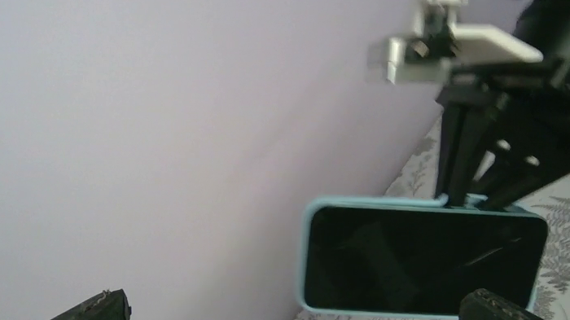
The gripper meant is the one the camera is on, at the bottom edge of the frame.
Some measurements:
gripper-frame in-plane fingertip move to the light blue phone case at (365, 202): 44 mm right, 28 mm down
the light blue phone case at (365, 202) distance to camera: 211 mm
